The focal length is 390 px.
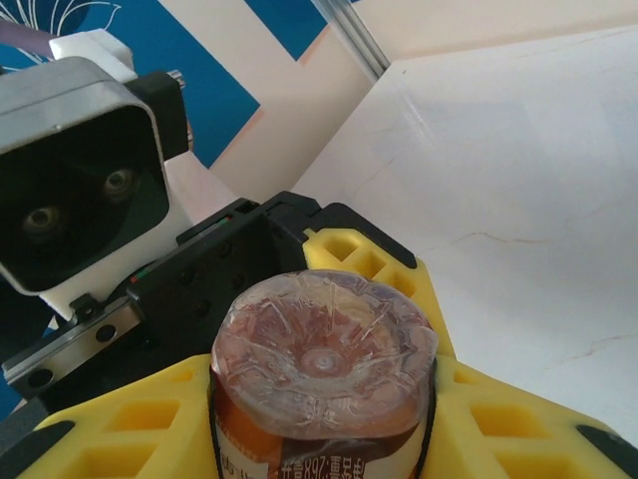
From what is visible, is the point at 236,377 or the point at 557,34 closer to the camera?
the point at 236,377

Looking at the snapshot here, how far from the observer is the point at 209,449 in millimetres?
76

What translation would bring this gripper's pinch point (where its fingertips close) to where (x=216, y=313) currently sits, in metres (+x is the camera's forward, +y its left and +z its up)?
(0.051, 0.039, 0.006)

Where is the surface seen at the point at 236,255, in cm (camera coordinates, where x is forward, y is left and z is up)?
(14.4, 2.9, -0.6)

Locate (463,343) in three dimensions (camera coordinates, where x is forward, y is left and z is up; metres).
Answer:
(0.345, -0.129, -0.092)

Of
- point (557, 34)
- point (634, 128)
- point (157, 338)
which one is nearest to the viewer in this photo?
point (157, 338)

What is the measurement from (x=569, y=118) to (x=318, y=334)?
439mm

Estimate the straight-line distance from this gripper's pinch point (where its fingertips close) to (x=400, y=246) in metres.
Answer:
0.059

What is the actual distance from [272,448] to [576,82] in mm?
508

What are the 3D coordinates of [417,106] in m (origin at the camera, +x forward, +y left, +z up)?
(0.614, -0.158, 0.209)

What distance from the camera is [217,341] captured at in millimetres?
87

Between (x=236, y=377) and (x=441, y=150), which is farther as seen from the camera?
(x=441, y=150)

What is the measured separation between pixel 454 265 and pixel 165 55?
21.71 inches

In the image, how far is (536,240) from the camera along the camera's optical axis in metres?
0.354

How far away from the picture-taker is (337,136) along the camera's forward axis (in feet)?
2.418

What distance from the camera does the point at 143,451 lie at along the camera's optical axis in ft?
0.185

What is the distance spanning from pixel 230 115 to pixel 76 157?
0.659 metres

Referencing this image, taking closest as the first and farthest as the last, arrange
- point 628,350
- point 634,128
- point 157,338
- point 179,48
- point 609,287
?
point 157,338, point 628,350, point 609,287, point 634,128, point 179,48

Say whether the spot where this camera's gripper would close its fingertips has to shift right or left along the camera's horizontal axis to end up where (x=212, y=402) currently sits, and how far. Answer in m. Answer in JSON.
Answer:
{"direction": "left", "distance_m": 0.022}

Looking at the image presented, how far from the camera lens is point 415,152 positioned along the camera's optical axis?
0.548m

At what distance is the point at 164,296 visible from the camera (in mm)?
129

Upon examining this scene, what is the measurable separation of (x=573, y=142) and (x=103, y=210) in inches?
17.02

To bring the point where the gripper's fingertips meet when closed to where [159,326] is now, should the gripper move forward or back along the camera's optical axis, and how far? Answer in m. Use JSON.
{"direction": "forward", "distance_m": 0.037}

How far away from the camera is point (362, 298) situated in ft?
0.312

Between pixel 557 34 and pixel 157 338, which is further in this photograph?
pixel 557 34

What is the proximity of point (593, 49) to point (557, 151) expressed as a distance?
0.491 ft

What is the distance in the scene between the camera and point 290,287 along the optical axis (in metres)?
0.096
